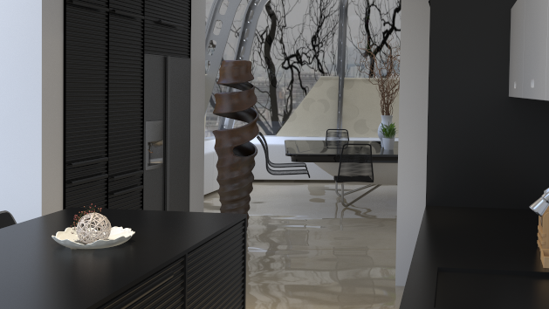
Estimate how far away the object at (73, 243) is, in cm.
336.4
